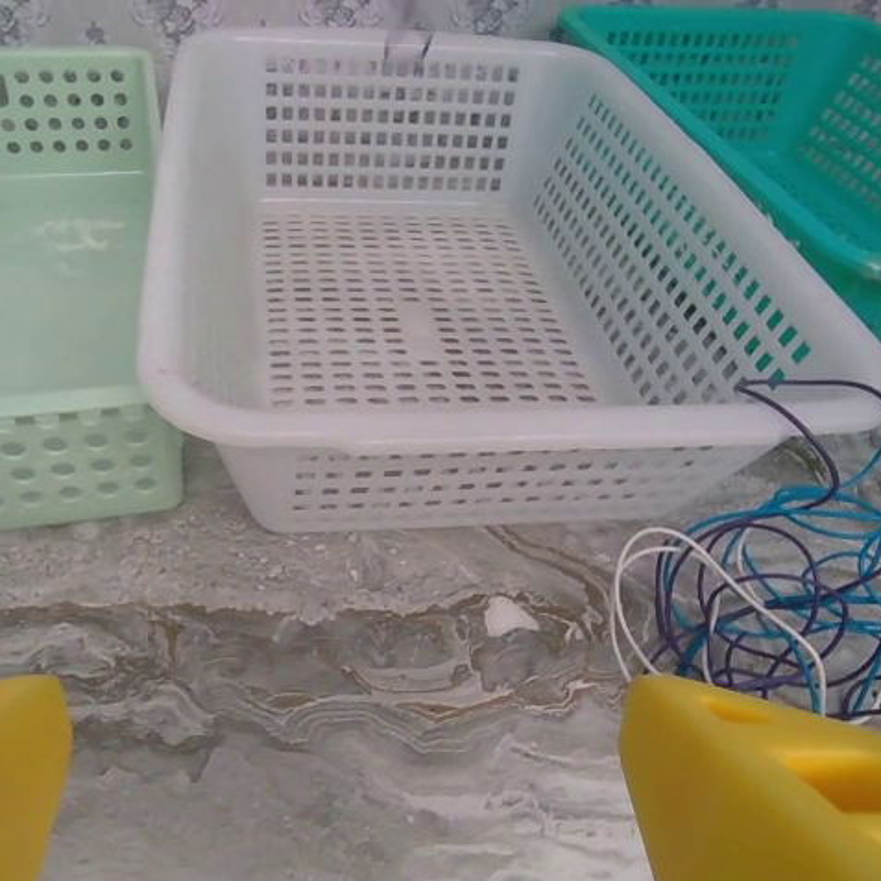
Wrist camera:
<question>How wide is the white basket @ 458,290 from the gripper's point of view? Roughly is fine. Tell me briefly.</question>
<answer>Maybe 26cm.</answer>
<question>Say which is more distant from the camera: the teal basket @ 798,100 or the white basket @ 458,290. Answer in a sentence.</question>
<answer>That would be the teal basket.</answer>
